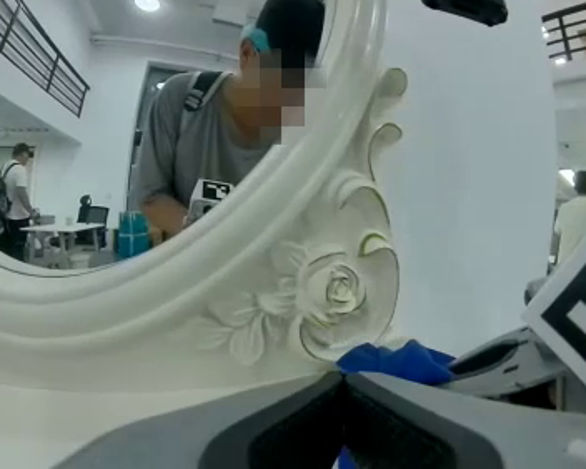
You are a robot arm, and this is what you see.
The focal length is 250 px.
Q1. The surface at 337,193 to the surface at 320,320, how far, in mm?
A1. They're about 111 mm apart.

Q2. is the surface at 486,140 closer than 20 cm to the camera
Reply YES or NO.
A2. NO

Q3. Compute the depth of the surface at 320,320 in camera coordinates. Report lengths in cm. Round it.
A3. Its depth is about 21 cm.

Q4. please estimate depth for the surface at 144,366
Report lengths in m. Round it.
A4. Around 0.18 m.

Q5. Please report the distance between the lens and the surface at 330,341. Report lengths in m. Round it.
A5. Somewhere near 0.23 m.

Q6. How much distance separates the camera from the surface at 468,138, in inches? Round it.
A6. That's 13 in.

